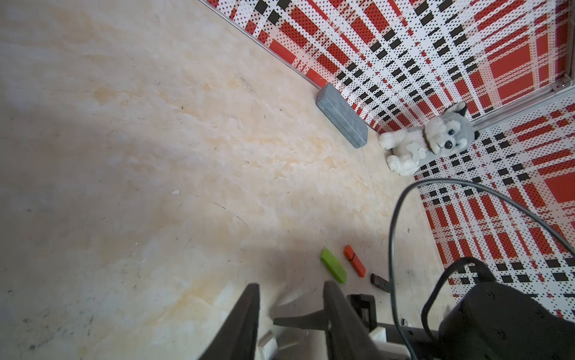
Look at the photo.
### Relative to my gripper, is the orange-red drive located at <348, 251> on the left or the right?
right

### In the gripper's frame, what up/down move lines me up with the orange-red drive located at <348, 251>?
The gripper should go 179 millimeters down.

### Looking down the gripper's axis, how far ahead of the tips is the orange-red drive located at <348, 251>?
Estimated 198 millimeters.

